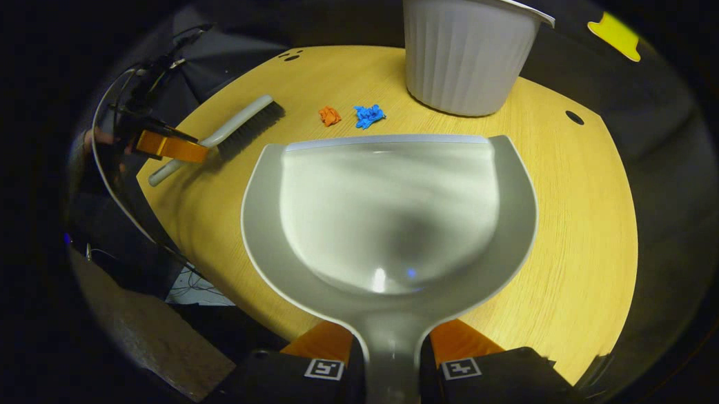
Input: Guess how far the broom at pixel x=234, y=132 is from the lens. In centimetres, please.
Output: 32.5
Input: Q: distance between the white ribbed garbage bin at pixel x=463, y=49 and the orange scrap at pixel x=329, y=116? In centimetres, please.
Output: 23.2
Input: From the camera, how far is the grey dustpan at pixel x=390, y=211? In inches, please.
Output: 6.7
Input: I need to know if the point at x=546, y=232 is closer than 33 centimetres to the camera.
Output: yes
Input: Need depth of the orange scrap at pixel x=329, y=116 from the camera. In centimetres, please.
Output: 33.5
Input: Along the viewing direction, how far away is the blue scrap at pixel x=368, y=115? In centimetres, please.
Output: 31.6
